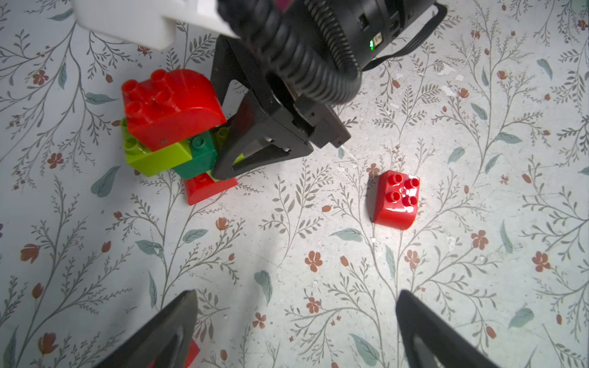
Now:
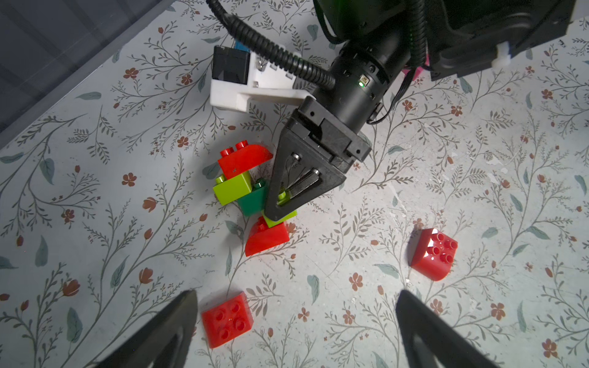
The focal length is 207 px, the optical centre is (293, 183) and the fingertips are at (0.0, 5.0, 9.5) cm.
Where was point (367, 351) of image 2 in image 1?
[342, 336]
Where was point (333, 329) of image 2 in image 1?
[298, 324]
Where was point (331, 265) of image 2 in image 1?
[280, 252]
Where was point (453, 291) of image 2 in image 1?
[427, 234]
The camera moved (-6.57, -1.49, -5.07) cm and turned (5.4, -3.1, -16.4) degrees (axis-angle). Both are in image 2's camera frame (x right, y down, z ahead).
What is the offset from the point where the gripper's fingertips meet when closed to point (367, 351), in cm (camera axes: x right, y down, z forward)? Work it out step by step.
Same point in image 1: (342, 336)
Lens distortion: small
Without the rotation = (342, 336) rotated by (-5.4, 3.1, 16.4) degrees = (306, 380)
Parallax in x = 306 − 367 = -61 px
Pixels from centre = 306 − 293 = 13 px
Depth = (focal length × move right − pixels from centre × move ahead) / parallax = (207 × (-6.57) − 13 × (-5.07)) / (-61) = (-1359.99 − (-65.91)) / (-61) = -1294.08 / (-61) = 21.2 cm
Right of the camera ≈ 7.5 cm
Down from the camera ≈ 16.2 cm
Offset = (right, down, depth) − fingertips = (7.5, 16.2, 21.2) − (0.0, 5.0, 9.5) = (7.5, 11.2, 11.7) cm
Between the fingers? no
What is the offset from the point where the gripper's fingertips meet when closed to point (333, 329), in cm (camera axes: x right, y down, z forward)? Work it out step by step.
Same point in image 1: (298, 324)
Lens distortion: small
Without the rotation = (298, 324) rotated by (-5.4, 3.1, 16.4) degrees = (264, 351)
Parallax in x = 264 − 333 = -69 px
Pixels from centre = 264 − 293 = -29 px
Depth = (focal length × move right − pixels from centre × move ahead) / parallax = (207 × (-6.57) − (-29) × (-5.07)) / (-69) = (-1359.99 − 147.03) / (-69) = -1507.02 / (-69) = 21.8 cm
Right of the camera ≈ 4.3 cm
Down from the camera ≈ 14.4 cm
Offset = (right, down, depth) − fingertips = (4.3, 14.4, 21.8) − (0.0, 5.0, 9.5) = (4.3, 9.4, 12.3) cm
Between the fingers? no
